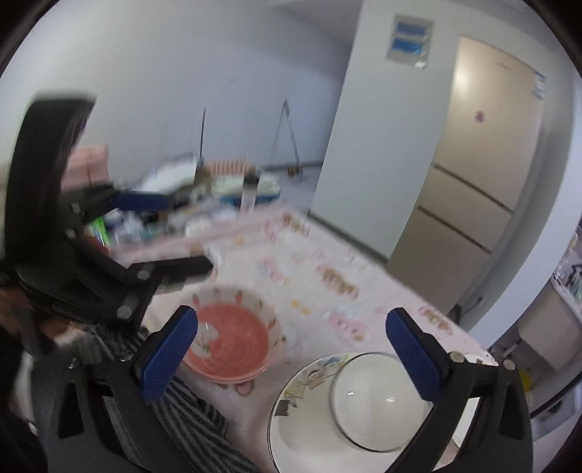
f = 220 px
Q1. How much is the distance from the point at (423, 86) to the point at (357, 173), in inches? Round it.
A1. About 37 inches

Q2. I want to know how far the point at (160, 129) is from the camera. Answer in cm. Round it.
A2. About 174 centimetres

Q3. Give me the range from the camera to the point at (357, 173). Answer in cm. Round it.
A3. About 175 centimetres

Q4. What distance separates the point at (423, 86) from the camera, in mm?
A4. About 1103 millimetres

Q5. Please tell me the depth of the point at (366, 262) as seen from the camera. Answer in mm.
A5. About 497 millimetres

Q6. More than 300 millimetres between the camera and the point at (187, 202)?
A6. Yes

